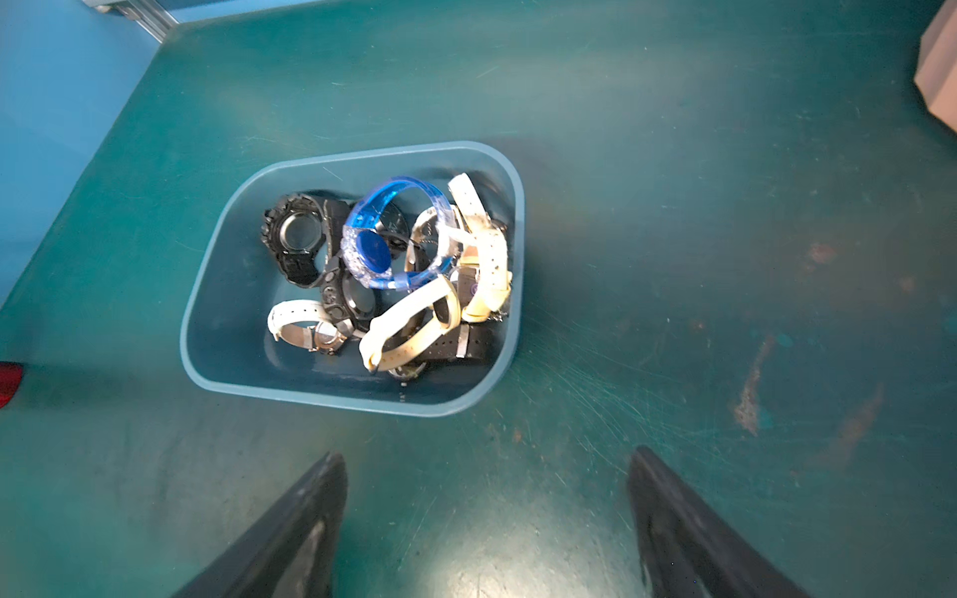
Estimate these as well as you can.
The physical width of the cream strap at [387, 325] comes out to 4 centimeters.
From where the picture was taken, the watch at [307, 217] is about 28 centimeters away.
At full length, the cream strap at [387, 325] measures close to 7 centimeters.
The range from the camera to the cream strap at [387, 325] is 21 centimeters.
